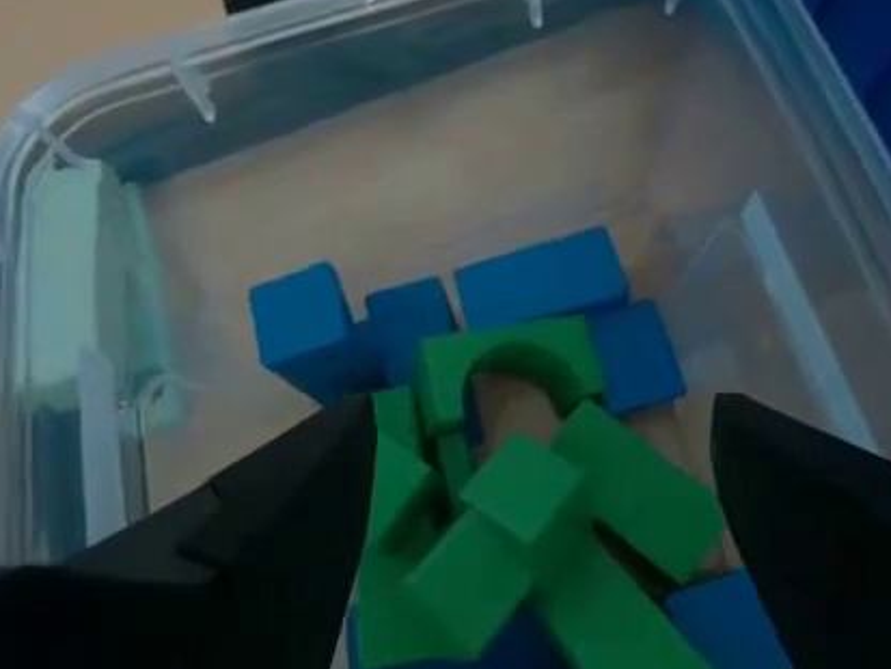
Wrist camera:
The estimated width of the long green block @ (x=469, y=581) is 2.9 cm.
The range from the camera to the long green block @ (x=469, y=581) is 20.3 cm.
